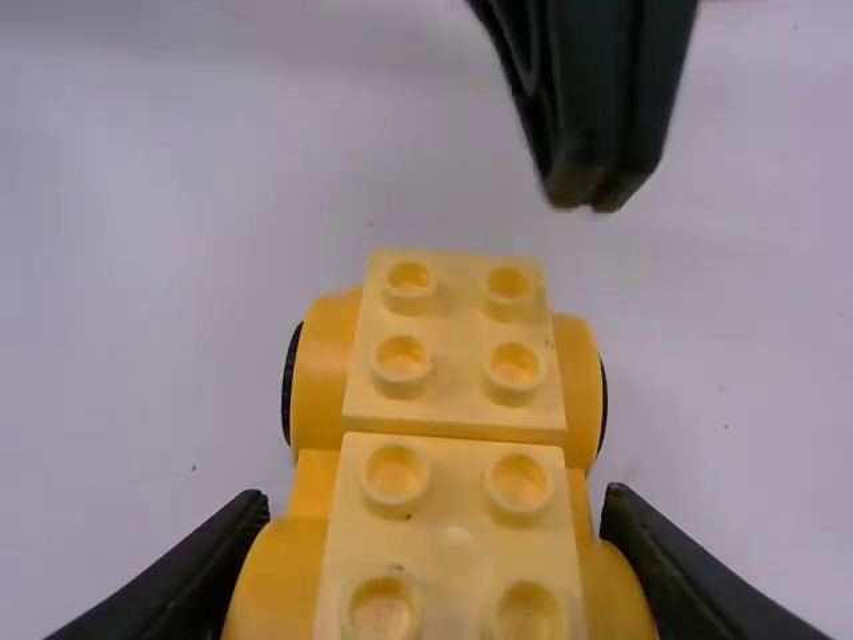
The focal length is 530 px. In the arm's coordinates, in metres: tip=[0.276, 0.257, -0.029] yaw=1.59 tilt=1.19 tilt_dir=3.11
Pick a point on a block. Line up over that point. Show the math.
Block: at (451, 536)
Going straight down, the gripper lands at: (431, 517)
Gap right in the picture ≈ 0.000 m
Gap up in the picture ≈ -0.013 m
Picture right, in the arm's axes = (cos(yaw), sin(yaw)) = (cos(1.59), sin(1.59)) = (-0.019, 1.000)
Picture up, in the arm's axes = (-sin(yaw), cos(yaw)) = (-1.000, -0.019)
Move = gap right * picture right + gap up * picture up = 0.000 * (-0.019, 1.000) + (-0.013) * (-1.000, -0.019) = (0.013, 0.000) m
Target = tip + move = (0.276, 0.257) + (0.013, 0.000) = (0.289, 0.257) m
Length of the move = sqrt(0.013^2 + 0.000^2) = 0.013 m
Already lined up (within 0.02 m)? 0.013 < 0.02, so yes
